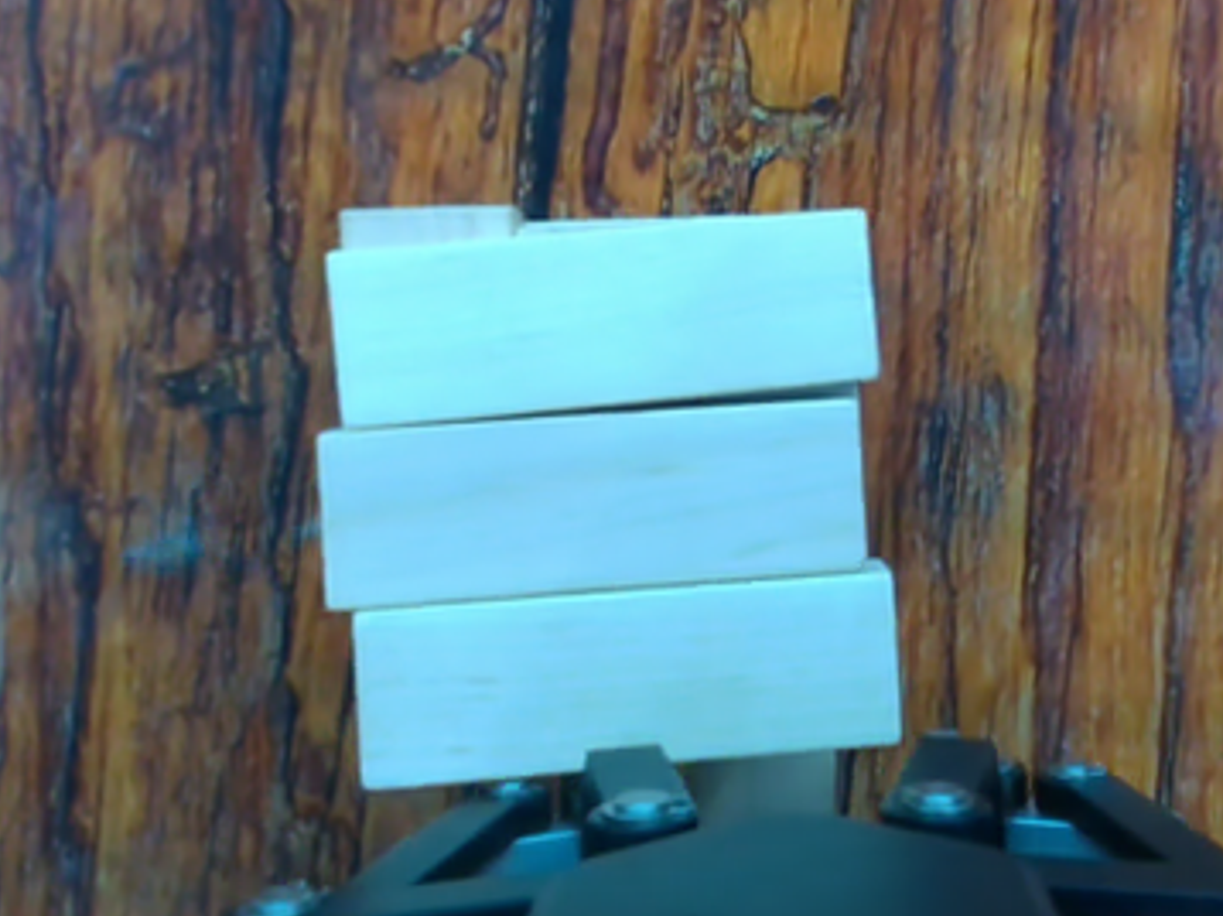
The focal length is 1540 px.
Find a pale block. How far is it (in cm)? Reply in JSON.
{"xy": [719, 671], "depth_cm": 21.8}
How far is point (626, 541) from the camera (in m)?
0.217
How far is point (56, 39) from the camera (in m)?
0.294
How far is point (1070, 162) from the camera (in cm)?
30.9
